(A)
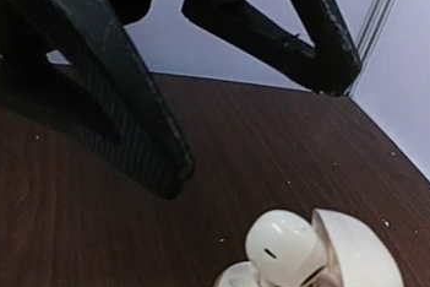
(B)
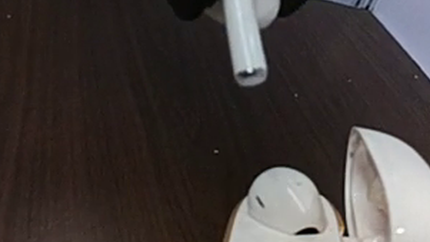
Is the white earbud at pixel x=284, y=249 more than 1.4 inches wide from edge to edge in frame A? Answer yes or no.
No

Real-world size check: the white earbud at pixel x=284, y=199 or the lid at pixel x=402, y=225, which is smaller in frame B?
white earbud

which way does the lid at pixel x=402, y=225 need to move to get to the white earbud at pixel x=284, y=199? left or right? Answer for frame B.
left

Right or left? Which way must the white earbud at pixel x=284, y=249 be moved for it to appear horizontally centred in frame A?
left

